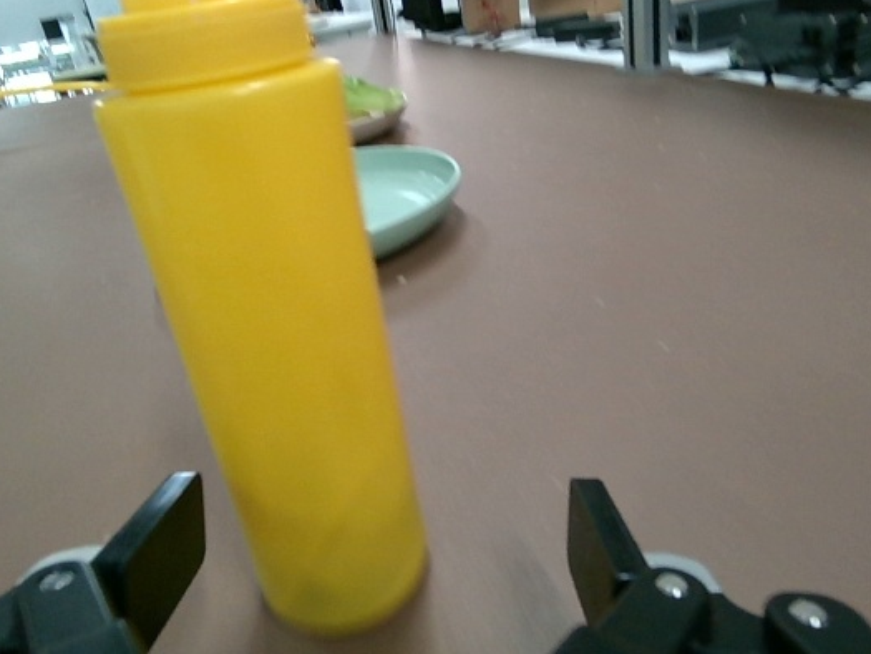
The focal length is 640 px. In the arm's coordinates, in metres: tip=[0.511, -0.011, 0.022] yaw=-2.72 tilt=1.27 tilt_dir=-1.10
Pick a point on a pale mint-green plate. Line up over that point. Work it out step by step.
Pale mint-green plate: pixel (405, 190)
Spot straight below the gripper: (391, 492)
Error right in the image ≈ -0.010 m (as if seen from straight overhead; perspective puts the point's pixel right of the landing spot)
Error up in the image ≈ 0.310 m
Image right, in the arm's axes = (cos(yaw), sin(yaw)) = (cos(-2.72), sin(-2.72)) = (-0.912, -0.409)
Image up, in the arm's axes = (-sin(yaw), cos(yaw)) = (0.409, -0.912)
Move = error right * image right + error up * image up = -0.010 * (-0.912, -0.409) + 0.310 * (0.409, -0.912) = (0.136, -0.279) m
New position = tip + move = (0.511, -0.011) + (0.136, -0.279) = (0.647, -0.290) m
Length of the move = sqrt(0.136^2 + (-0.279)^2) = 0.310 m
Already lined up (within 0.02 m)? 0.310 >= 0.02, so no
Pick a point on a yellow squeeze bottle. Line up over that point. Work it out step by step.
Yellow squeeze bottle: pixel (256, 307)
Spot straight below the gripper: (391, 492)
Error right in the image ≈ -0.011 m
Error up in the image ≈ -0.022 m (as if seen from straight overhead; perspective puts the point's pixel above the landing spot)
Image right, in the arm's axes = (cos(yaw), sin(yaw)) = (cos(-2.72), sin(-2.72)) = (-0.912, -0.409)
Image up, in the arm's axes = (-sin(yaw), cos(yaw)) = (0.409, -0.912)
Move = error right * image right + error up * image up = -0.011 * (-0.912, -0.409) + (-0.022) * (0.409, -0.912) = (0.001, 0.025) m
New position = tip + move = (0.511, -0.011) + (0.001, 0.025) = (0.512, 0.014) m
Length of the move = sqrt(0.001^2 + 0.025^2) = 0.025 m
Already lined up (within 0.02 m)? 0.025 >= 0.02, so no
